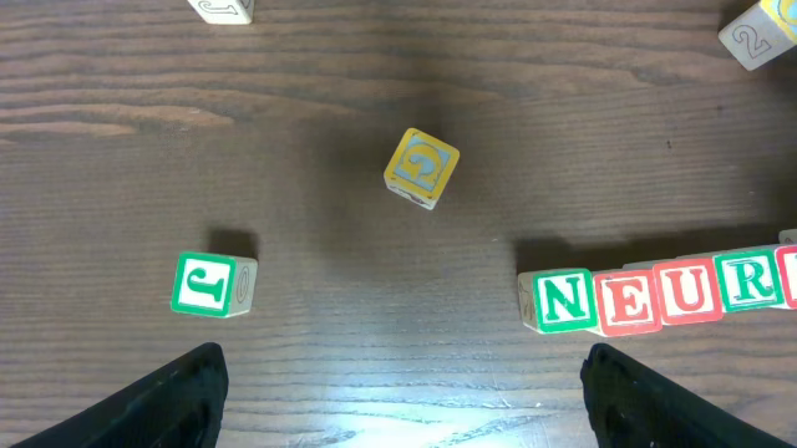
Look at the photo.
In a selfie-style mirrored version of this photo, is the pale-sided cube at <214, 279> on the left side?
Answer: No.
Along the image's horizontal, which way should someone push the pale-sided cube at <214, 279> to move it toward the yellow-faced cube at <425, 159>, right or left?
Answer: Right.
